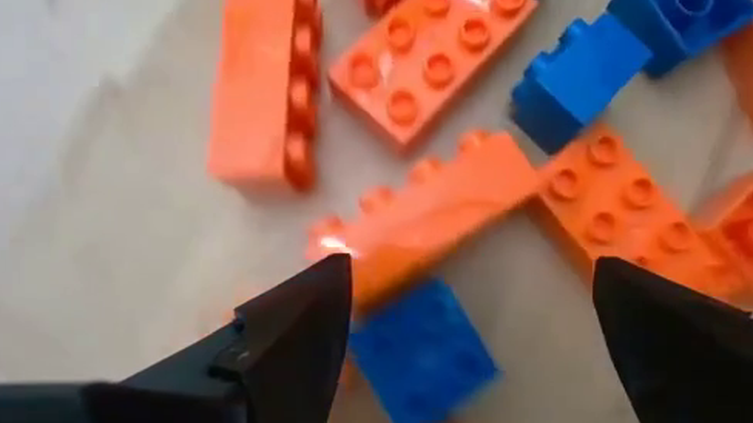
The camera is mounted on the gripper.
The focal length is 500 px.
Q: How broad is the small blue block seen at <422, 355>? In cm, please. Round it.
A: 3 cm
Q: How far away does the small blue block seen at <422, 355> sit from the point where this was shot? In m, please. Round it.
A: 0.14 m
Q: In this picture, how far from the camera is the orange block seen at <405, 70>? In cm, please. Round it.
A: 15 cm
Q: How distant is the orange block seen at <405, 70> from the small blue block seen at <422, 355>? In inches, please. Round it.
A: 3 in
